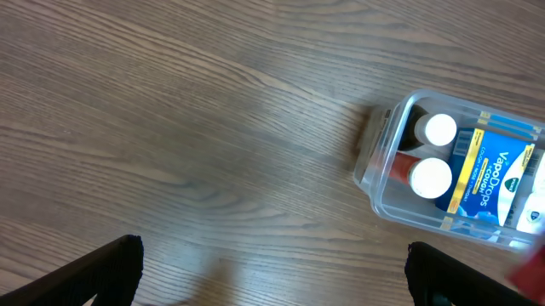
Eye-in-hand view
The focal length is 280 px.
How far must the arm move sideways so the gripper is aligned with the white cap at 430,174?
5.1 inches right
In which direction and by how much should the end effector translate sideways to align with the container at 373,162?
4.0 inches right
Along the approach vector, what's the offset from the TCP to the white cap at 430,174?
5.0 inches
